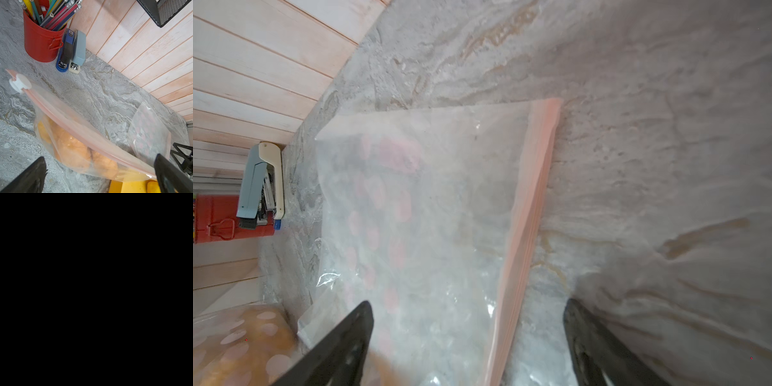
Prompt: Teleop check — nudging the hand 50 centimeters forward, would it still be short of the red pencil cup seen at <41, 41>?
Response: no

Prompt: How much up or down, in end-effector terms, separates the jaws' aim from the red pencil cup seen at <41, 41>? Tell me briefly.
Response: Nudge it 8.1 centimeters up.

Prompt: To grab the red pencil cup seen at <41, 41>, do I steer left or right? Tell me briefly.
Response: Left for the red pencil cup seen at <41, 41>.

